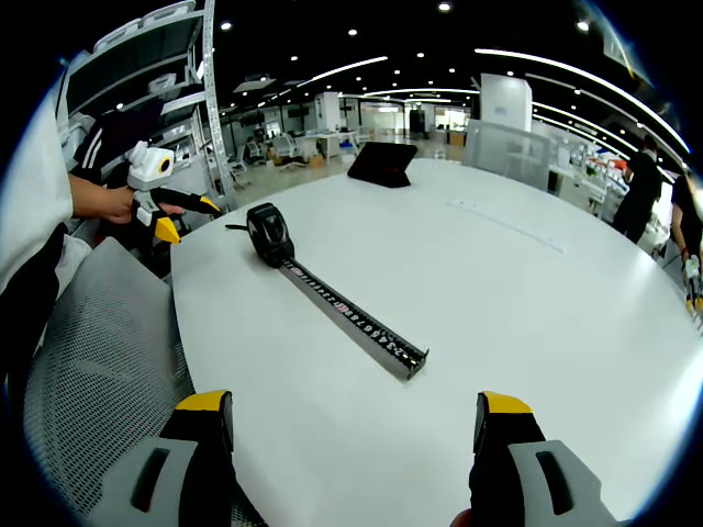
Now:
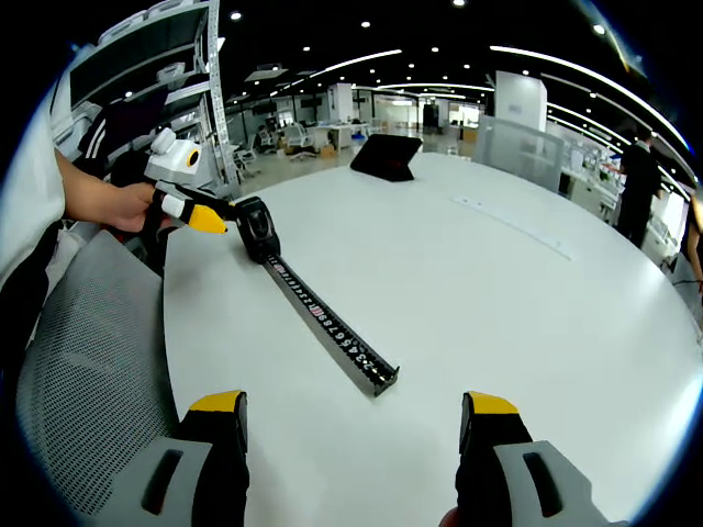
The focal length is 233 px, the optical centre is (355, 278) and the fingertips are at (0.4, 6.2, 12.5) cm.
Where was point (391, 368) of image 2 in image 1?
[421, 352]
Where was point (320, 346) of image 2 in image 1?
[347, 339]
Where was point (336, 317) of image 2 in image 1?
[362, 312]
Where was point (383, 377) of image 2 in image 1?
[414, 360]
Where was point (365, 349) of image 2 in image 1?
[394, 338]
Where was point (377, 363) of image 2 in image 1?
[407, 349]
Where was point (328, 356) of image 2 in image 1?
[357, 347]
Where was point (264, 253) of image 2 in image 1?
[278, 257]
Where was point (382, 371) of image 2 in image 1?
[413, 355]
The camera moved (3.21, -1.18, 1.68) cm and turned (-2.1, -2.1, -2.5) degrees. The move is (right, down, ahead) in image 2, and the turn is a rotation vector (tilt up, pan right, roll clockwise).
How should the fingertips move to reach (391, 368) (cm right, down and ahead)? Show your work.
Same point in image 1: (421, 352)
Lens distortion: small
Corrected for the turn = (421, 352) rotated by (2.1, 2.1, 2.5) degrees = (426, 346)
Parallax in x = 426 − 391 = 35 px
Pixels from centre = 426 − 355 = 71 px
Depth = (focal length × move right − pixels from centre × move ahead) ÷ parallax = (233 × 3.21 − 71 × 1.68) ÷ 35 = (747.93 − 119.28) ÷ 35 = 628.65 ÷ 35 = 18.0 cm
Right of the camera ≈ 3.0 cm
Down from the camera ≈ 7.4 cm
Offset = (right, down, depth) − fingertips = (3.0, 7.4, 18.0) − (0.4, 6.2, 12.5) = (2.6, 1.2, 5.5) cm
Between the fingers? no
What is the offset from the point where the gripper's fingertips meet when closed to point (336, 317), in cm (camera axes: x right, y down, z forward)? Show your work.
Same point in image 1: (362, 312)
Lens distortion: small
Corrected for the turn = (362, 312) rotated by (2.1, 2.1, 2.5) degrees = (369, 304)
Parallax in x = 369 − 336 = 33 px
Pixels from centre = 369 − 355 = 14 px
Depth = (focal length × move right − pixels from centre × move ahead) ÷ parallax = (233 × 3.21 − 14 × 1.68) ÷ 33 = (747.93 − 23.52) ÷ 33 = 724.41 ÷ 33 = 22.0 cm
Right of the camera = (x − centre x) × depth ÷ focal length = (336 − 355) × 22.0 ÷ 233 = -1.8 cm
Down from the camera = (y − centre y) × depth ÷ focal length = (317 − 278) × 22.0 ÷ 233 = 3.7 cm
Offset = (right, down, depth) − fingertips = (-1.8, 3.7, 22.0) − (0.4, 6.2, 12.5) = (-2.2, -2.5, 9.5) cm
Between the fingers? no
